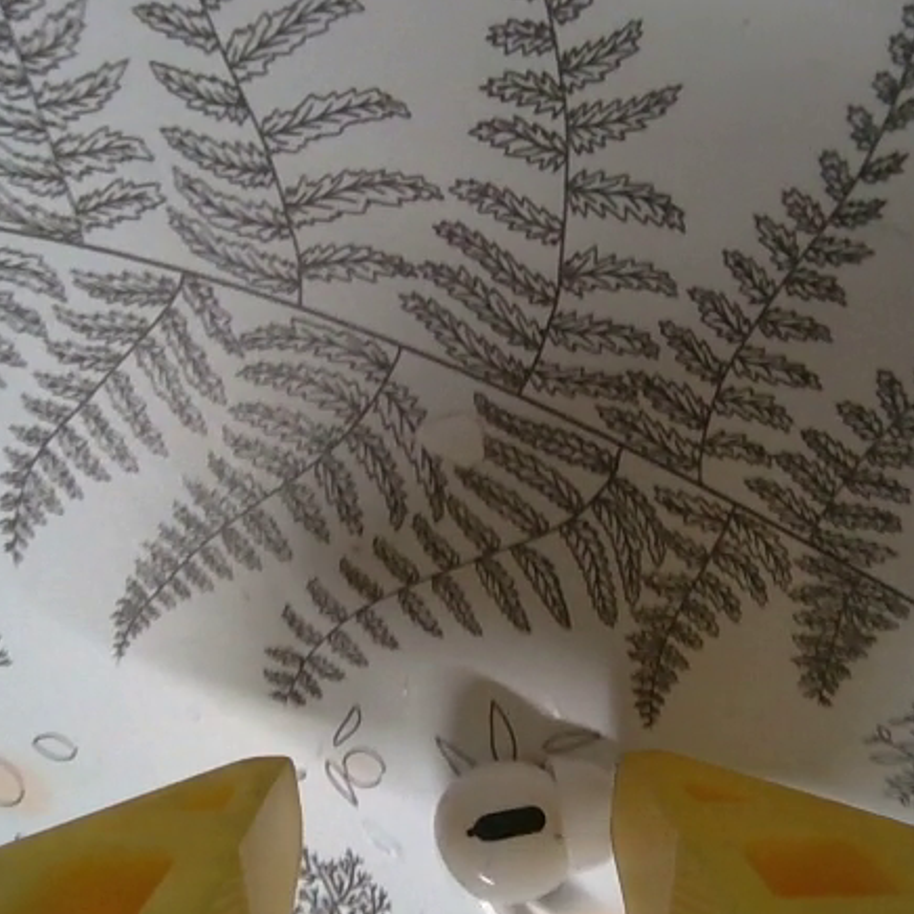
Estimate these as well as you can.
How far is the loose earbud seen at (x=504, y=831) from where the picture was taken, in mm?
Answer:
Its depth is about 92 mm.
The gripper needs to line up with the loose earbud seen at (x=504, y=831); what side-to-side move does that take, in mm?
Answer:
That's 5 mm right.
